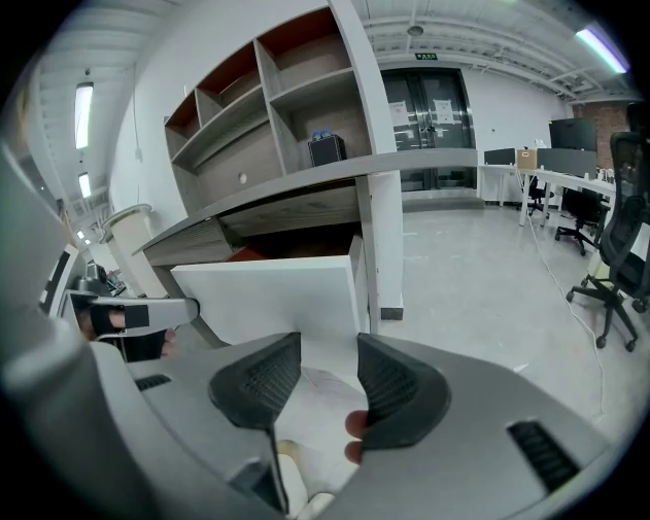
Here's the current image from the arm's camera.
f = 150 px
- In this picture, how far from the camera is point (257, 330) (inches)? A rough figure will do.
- The camera is 5 inches from point (257, 330).
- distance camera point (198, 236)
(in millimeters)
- I'd estimate 237 millimeters.
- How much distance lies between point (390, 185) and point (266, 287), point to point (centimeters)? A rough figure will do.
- That's roughly 54 centimeters.
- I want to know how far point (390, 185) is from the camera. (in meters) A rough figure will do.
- That's 0.48 meters.
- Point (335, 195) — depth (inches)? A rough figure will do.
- 6 inches or so.
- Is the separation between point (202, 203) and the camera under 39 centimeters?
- no
